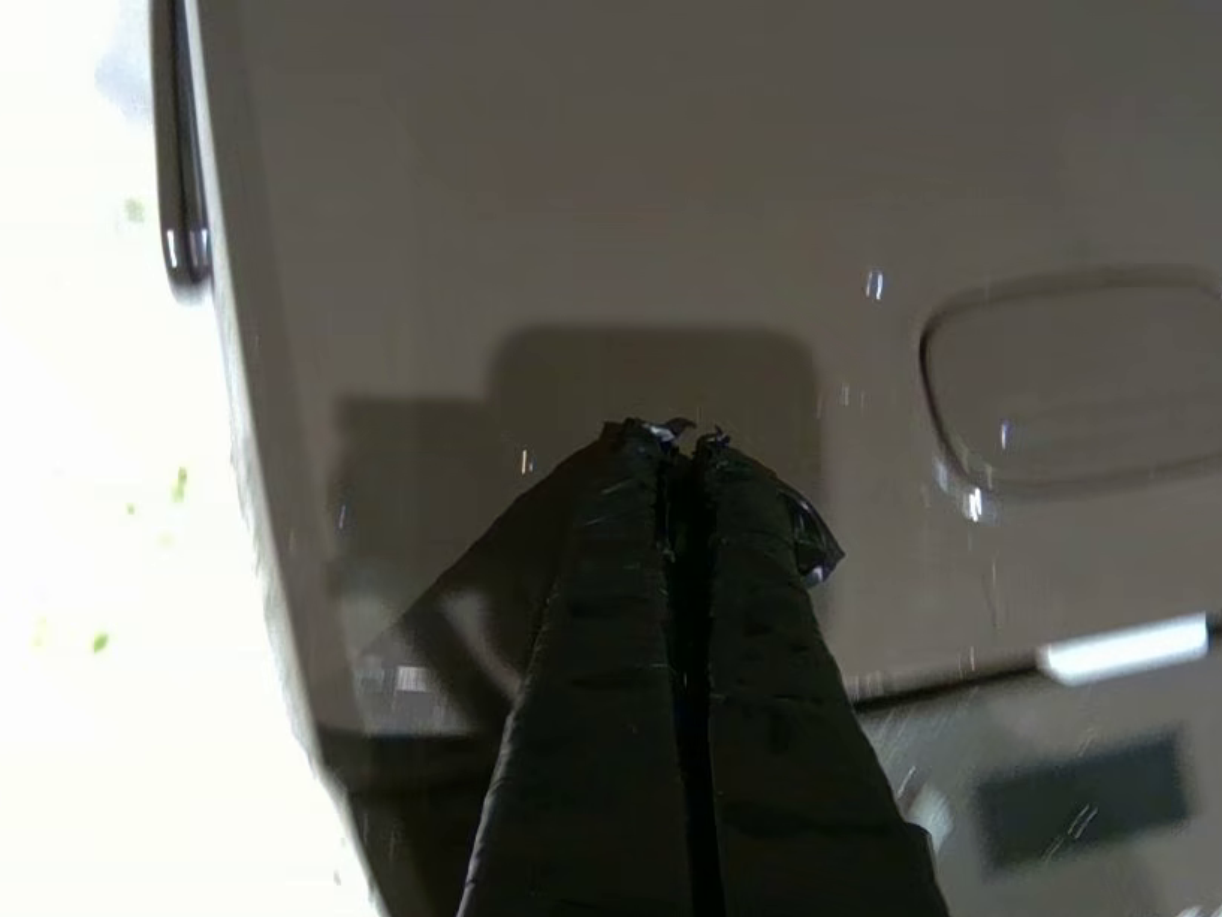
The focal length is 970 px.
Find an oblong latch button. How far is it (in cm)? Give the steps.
Pixel: (1095, 382)
Opposite edges: (1082, 271), (1112, 486)
Size in pixels = sqrt((1112 - 1082)^2 + (486 - 271)^2) = 217 px
Physical size: about 3.7 cm
Distance = focal length * physical size / size in pixels = 970 * 3.7 / 217 = 16.5 cm
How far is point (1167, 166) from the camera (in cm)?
17.0
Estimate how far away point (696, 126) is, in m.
0.156
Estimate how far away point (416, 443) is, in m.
0.146
